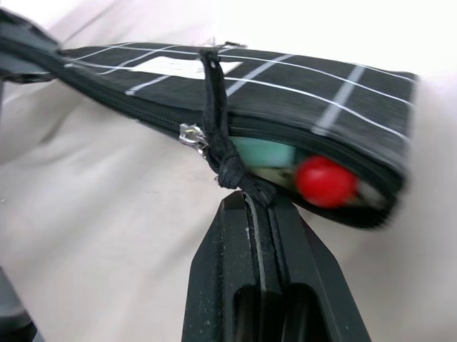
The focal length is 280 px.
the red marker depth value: 8.0 centimeters
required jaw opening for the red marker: 1.8 centimeters
